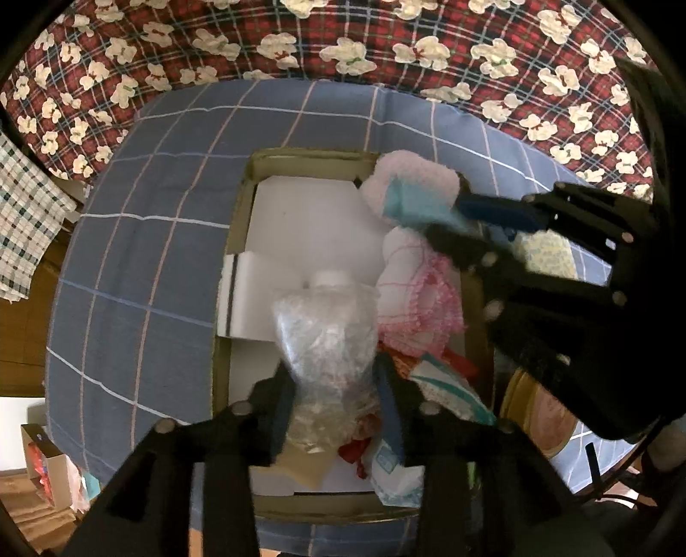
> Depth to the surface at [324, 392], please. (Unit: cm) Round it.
approx. 10 centimetres
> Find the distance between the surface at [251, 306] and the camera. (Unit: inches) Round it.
approx. 6 inches
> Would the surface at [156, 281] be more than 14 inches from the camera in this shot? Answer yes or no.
no
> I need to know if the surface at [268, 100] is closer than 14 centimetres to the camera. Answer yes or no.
no
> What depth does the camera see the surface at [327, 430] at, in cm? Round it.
approx. 11 centimetres
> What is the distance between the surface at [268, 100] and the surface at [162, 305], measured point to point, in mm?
approx. 295 millimetres
